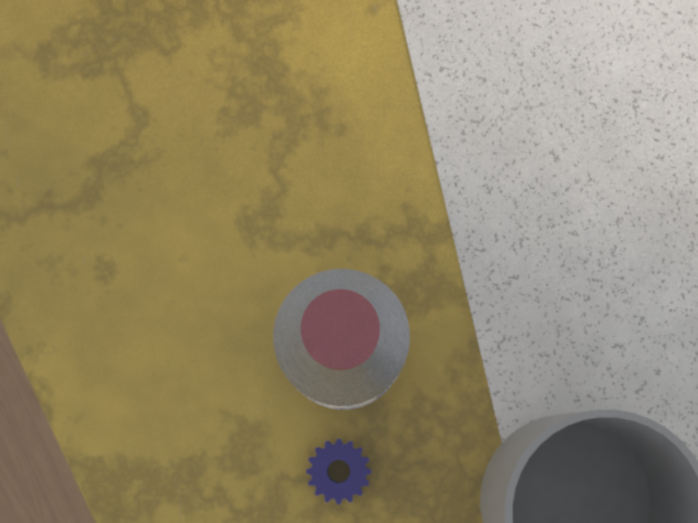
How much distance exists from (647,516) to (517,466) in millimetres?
131

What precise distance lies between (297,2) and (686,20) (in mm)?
189

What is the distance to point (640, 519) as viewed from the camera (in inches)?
25.75

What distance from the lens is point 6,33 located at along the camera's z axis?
0.690 metres

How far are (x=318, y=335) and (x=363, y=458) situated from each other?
13.0cm

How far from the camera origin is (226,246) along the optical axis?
2.219ft

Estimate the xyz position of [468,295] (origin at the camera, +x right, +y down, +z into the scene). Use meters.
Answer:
(0.057, 0.016, 0.672)

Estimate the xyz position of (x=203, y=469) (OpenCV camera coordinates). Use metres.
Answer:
(-0.068, 0.098, 0.663)

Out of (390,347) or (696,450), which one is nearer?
(390,347)

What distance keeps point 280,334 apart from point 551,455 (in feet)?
0.534

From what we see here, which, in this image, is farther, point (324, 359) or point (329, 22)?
point (329, 22)

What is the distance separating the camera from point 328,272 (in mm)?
575

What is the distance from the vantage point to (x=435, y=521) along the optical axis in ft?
2.165

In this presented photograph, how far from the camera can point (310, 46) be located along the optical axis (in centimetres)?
68.8

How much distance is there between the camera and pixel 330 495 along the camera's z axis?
644 mm

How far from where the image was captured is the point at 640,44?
68.6 cm

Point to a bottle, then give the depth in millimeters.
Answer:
[341, 338], 532 millimeters

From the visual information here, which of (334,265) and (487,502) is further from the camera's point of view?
(334,265)
